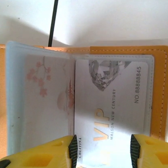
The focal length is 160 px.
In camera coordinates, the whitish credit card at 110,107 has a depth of 11.7 cm.
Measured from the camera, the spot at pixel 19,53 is 7.5 cm away.
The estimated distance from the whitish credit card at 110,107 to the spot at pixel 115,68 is 2.8 cm.
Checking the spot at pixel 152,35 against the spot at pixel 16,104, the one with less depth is the spot at pixel 16,104.
